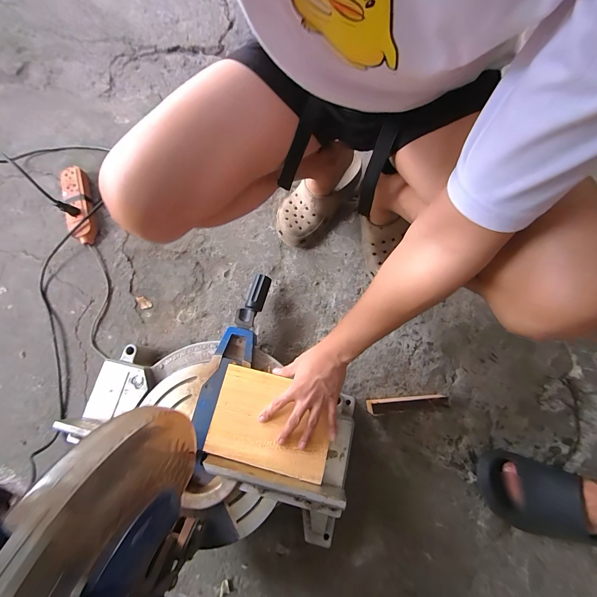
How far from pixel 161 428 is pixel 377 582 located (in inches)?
20.29

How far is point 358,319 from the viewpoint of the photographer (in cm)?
38.8

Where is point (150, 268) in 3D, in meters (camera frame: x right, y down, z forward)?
(-0.354, -0.071, 0.704)

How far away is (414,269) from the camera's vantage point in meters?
0.30

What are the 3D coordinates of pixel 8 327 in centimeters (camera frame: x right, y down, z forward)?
(-64.2, 6.5, 65.2)

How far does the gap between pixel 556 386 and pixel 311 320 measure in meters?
0.50

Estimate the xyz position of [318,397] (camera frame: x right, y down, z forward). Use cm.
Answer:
(3.2, 15.6, 46.5)

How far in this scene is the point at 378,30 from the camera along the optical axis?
0.691 feet

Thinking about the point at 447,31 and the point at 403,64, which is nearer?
the point at 447,31

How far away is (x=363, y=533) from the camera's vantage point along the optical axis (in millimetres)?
534

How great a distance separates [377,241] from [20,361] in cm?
82.0

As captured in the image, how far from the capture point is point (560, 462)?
571 mm

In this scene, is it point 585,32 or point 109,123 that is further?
point 109,123

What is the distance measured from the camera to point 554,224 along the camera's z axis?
0.26 metres

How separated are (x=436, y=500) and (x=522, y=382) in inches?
11.29

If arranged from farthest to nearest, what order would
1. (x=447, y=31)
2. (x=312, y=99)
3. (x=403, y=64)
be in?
(x=312, y=99)
(x=403, y=64)
(x=447, y=31)

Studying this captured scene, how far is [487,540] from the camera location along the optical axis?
52.7 cm

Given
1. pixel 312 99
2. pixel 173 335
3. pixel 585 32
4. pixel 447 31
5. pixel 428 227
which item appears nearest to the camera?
pixel 585 32

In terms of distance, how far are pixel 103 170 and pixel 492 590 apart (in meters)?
0.87

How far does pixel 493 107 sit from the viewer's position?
22.1 centimetres

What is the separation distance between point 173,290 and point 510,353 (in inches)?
29.36

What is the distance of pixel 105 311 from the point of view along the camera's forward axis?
67.2 centimetres

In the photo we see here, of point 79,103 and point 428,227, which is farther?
point 79,103
